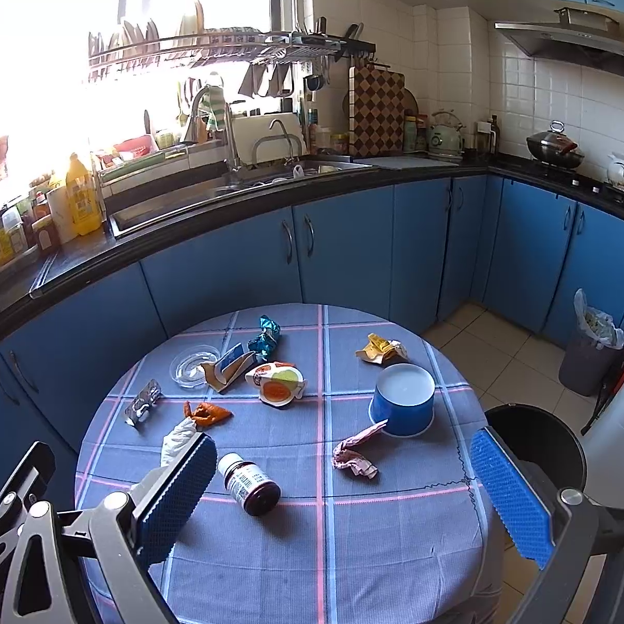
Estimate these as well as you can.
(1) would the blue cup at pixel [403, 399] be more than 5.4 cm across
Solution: yes
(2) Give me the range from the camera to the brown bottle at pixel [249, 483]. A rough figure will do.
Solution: 28 cm
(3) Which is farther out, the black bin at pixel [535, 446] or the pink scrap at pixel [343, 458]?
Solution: the black bin
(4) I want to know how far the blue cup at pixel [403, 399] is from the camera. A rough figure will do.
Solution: 35 cm
